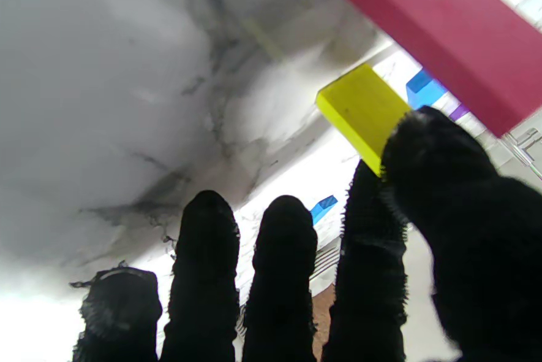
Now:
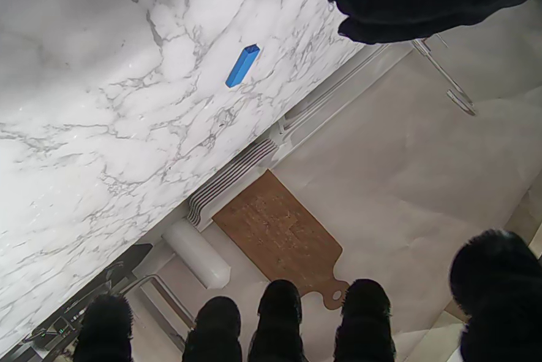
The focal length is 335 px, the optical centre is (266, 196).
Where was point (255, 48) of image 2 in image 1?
[332, 200]
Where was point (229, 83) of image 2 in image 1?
hidden
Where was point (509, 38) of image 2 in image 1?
out of view
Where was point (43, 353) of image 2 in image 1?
out of view
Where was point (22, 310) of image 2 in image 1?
out of view
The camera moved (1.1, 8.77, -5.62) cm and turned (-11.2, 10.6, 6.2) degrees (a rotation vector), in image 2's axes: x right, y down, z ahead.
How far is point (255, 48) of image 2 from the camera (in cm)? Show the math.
In image 1: (332, 200)
Lens distortion: small
Corrected for the turn = (332, 200) rotated by (11.2, -10.6, -6.2) degrees = (266, 130)
Parallax in y = 130 - 48 = 82 px
Pixels from centre = 130 - 196 = -66 px
Depth = (focal length × move down - pixels from centre × move ahead) / parallax = (335 × 8.77 - (-66) × (-5.62)) / 82 = (2937.95 - 370.92) / 82 = 2567.03 / 82 = 31.3 cm
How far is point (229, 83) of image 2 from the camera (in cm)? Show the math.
In image 1: hidden, so can't triangulate
Estimated depth ≈ 33.4 cm
